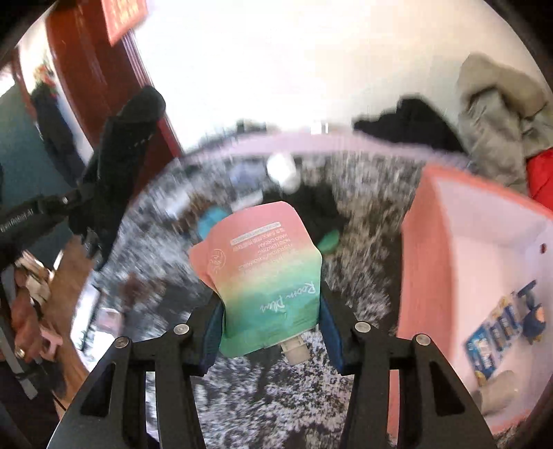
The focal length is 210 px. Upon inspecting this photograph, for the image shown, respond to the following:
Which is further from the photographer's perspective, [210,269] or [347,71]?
[347,71]

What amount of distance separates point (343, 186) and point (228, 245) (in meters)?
0.344

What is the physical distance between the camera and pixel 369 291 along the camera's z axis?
0.253m

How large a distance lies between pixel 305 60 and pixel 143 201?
0.650m

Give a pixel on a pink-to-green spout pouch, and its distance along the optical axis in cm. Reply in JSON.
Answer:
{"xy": [266, 266], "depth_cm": 9.9}

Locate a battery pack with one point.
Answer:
(498, 331)

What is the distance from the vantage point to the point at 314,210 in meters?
0.306

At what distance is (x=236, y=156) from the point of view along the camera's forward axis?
0.558m

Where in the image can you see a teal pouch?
(211,221)

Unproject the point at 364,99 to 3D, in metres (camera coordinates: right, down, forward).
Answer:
(0.297, -0.438, 0.534)

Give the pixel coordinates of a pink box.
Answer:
(484, 262)

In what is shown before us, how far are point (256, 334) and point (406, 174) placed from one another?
1.495 ft

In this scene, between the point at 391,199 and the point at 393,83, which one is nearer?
the point at 391,199

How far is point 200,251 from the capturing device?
11.1cm

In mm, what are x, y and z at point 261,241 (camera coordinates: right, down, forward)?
(-5, 3, 104)

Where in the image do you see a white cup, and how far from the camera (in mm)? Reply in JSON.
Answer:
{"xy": [282, 169], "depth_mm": 403}

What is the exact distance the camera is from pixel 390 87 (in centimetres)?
46.8

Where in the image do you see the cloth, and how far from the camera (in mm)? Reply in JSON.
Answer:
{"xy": [276, 397], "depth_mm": 191}

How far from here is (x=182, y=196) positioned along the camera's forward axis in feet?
1.591

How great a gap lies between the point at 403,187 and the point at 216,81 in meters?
0.709

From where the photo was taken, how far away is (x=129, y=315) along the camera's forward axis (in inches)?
11.48

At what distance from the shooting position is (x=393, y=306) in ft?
0.753

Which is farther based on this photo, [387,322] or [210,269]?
[387,322]
